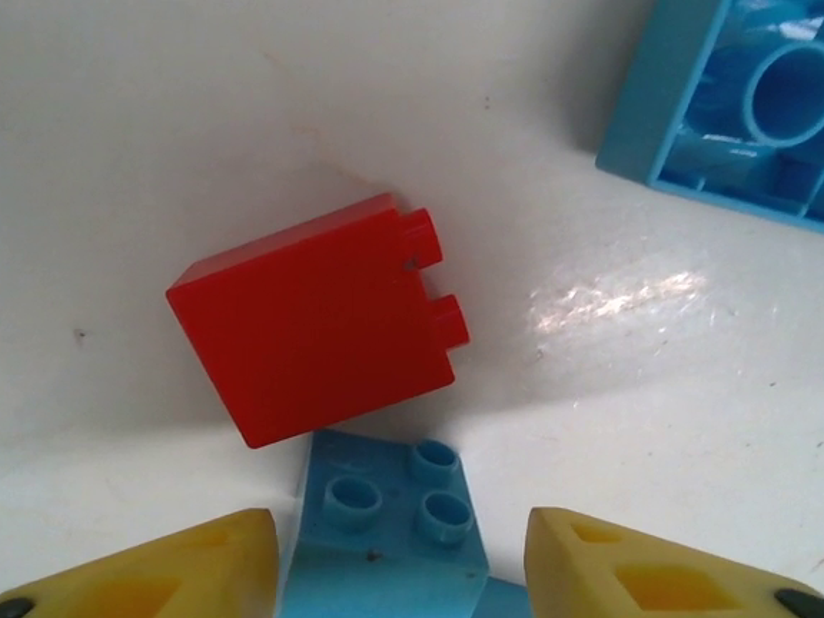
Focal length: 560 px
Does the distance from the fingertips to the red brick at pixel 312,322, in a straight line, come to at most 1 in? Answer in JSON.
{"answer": false}
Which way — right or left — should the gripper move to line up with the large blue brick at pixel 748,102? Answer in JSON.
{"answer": "right"}
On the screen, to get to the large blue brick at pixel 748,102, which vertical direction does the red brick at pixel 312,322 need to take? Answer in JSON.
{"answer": "up"}
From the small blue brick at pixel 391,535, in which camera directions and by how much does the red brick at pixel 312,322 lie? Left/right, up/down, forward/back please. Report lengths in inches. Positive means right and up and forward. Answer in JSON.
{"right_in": -0.5, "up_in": 1.4, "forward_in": -0.1}
